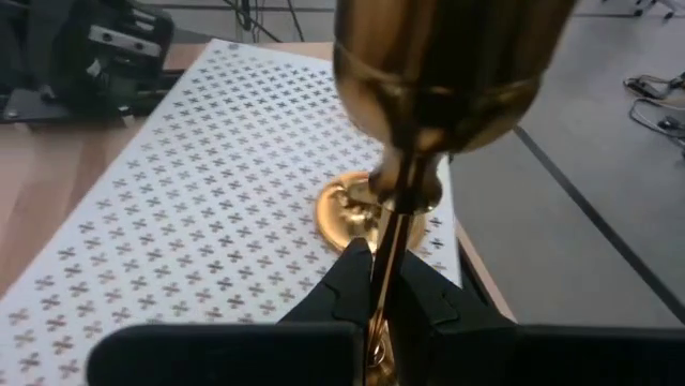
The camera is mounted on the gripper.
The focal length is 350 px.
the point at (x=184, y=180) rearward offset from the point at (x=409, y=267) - 129 mm
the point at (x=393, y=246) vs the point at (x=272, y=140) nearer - the point at (x=393, y=246)
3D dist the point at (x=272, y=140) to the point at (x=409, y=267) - 185 mm
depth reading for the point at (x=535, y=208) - 1682 mm
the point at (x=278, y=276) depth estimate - 182 mm
